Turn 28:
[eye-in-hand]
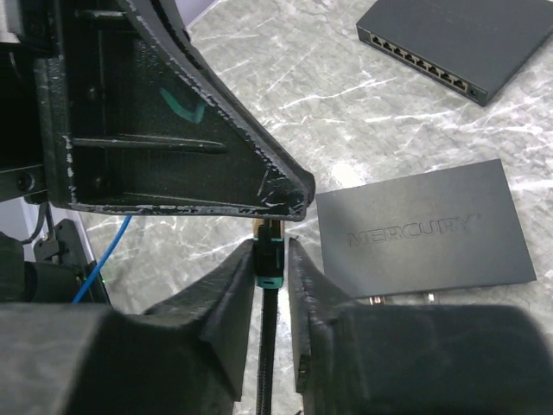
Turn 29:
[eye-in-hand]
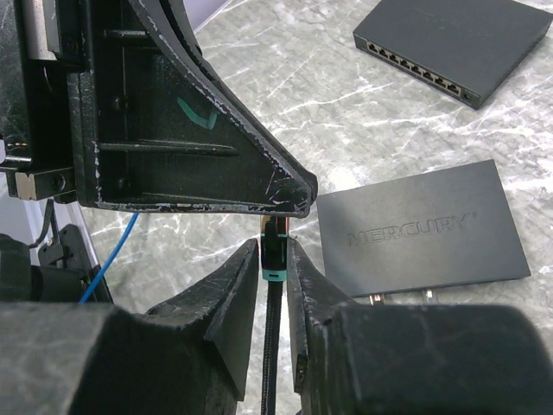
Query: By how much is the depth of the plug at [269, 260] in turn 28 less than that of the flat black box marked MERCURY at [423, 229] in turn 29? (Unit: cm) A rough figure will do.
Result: 16 cm
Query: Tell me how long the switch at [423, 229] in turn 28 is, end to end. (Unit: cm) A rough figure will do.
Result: 16 cm
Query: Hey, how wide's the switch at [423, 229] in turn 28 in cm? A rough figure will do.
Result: 10 cm
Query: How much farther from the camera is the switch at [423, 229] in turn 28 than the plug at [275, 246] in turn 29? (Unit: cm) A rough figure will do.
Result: 14 cm
